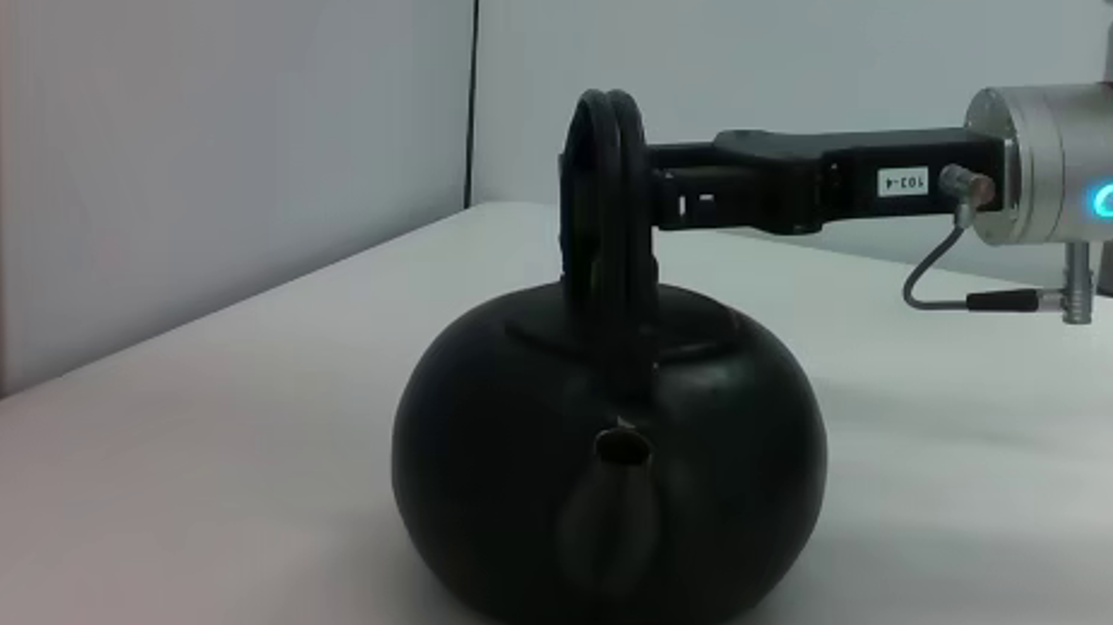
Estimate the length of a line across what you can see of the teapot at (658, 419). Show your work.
Physical size: about 12.0 cm
Opposite edges: (478, 308), (816, 516)
Apparent size = sqrt((816 - 478)^2 + (516 - 308)^2) = 397 px
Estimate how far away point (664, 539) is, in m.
0.404
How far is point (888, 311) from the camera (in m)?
0.783
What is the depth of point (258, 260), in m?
0.746
